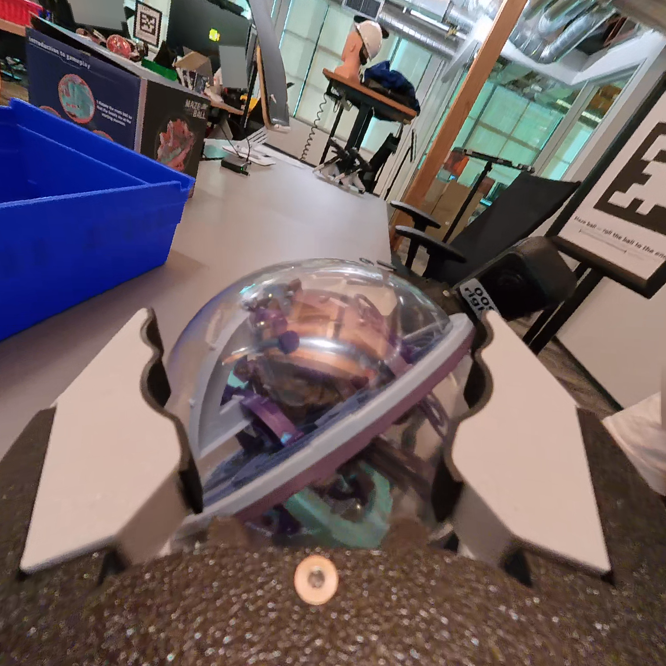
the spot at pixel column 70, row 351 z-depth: 0.25 m
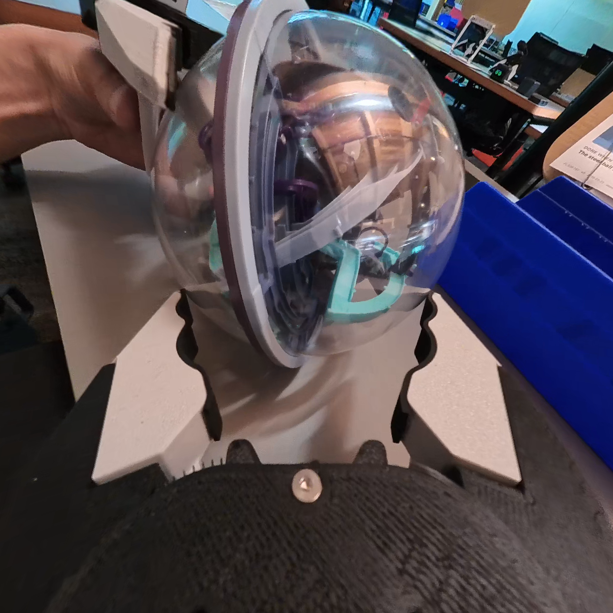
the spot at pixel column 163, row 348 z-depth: 0.09 m
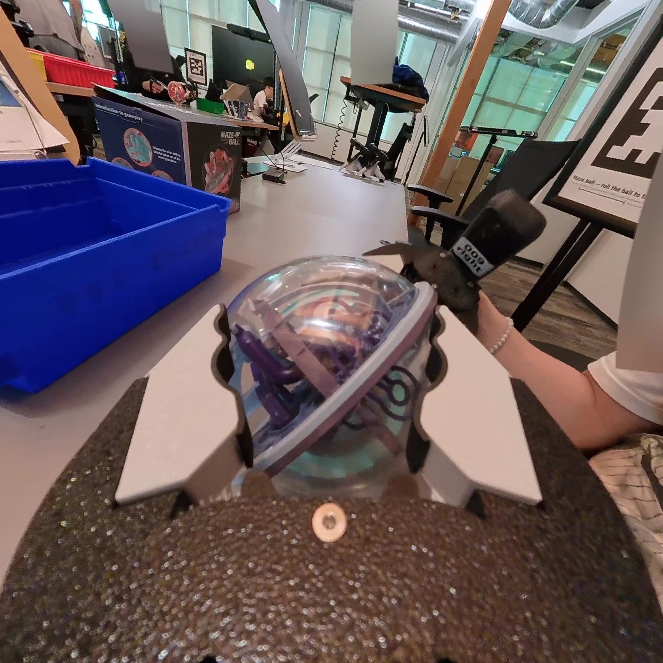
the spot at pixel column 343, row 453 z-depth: 0.14 m
